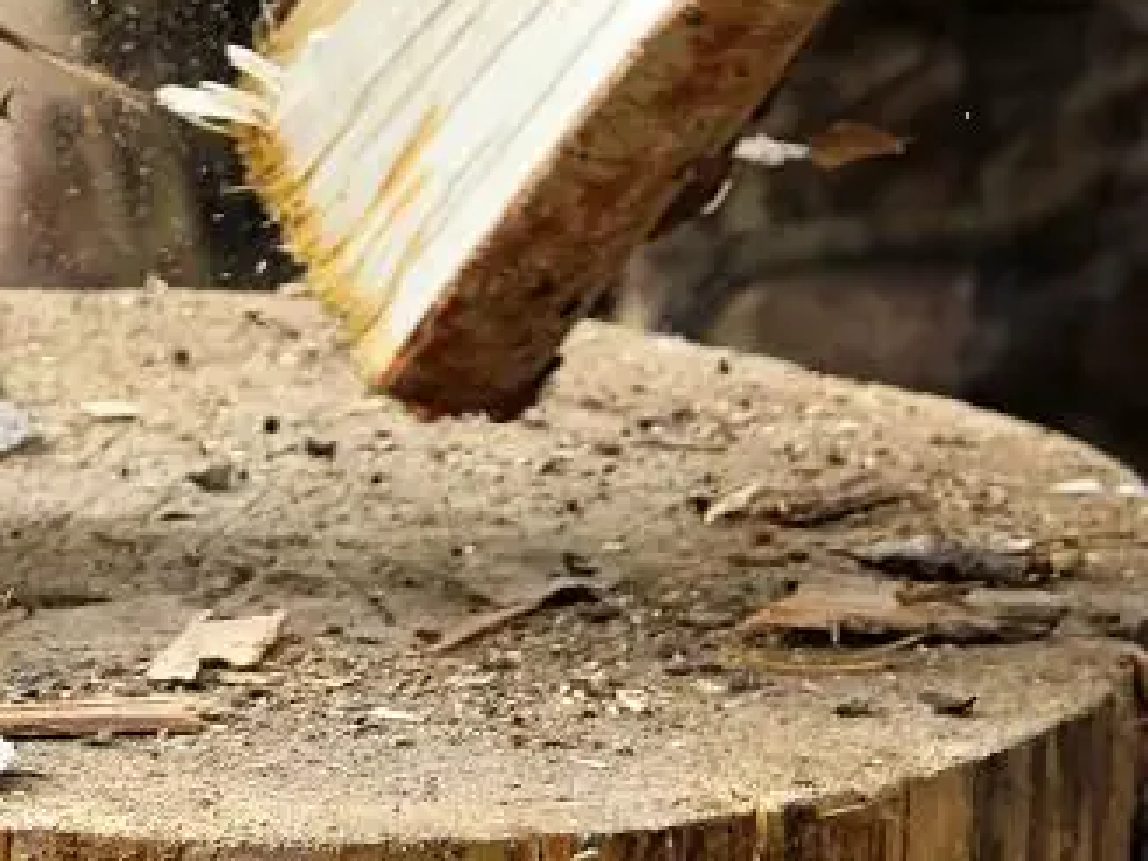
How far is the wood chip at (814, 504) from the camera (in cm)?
343.5
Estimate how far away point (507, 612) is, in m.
3.356
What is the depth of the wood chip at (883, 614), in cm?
334.4
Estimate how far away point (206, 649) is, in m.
3.333
